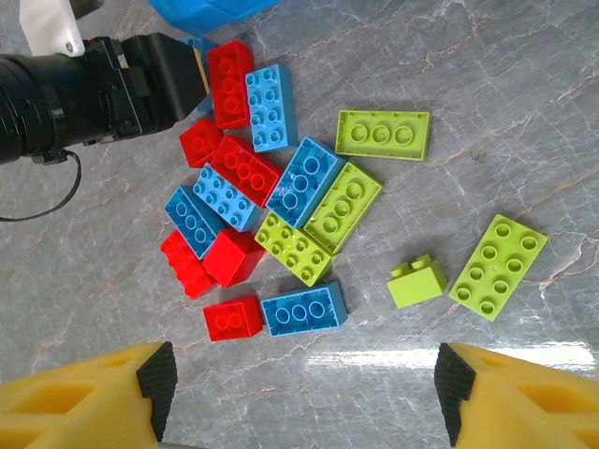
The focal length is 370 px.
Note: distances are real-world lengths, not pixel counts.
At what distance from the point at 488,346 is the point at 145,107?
0.928 feet

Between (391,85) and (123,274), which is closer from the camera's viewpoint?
(391,85)

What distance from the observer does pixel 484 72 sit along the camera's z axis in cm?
23.3

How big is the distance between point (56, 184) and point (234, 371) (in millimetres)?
336

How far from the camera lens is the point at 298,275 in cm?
28.9

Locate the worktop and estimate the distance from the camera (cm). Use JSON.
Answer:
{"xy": [524, 112], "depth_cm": 22.5}

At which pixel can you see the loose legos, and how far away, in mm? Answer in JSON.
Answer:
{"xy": [280, 215], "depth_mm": 285}

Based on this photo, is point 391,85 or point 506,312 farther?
point 391,85

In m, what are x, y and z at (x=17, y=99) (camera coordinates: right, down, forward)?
(-0.156, -0.066, 0.198)

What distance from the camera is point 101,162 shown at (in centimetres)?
42.0

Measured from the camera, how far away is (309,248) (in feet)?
0.927

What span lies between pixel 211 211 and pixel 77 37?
160 millimetres

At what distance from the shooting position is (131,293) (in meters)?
0.416

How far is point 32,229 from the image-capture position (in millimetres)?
504

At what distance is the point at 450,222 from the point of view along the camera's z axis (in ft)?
0.822

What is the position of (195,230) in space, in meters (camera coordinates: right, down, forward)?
(-0.100, 0.008, 0.338)

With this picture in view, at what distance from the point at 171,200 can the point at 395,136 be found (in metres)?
0.210

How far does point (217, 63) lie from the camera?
0.303m

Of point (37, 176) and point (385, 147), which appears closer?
point (385, 147)
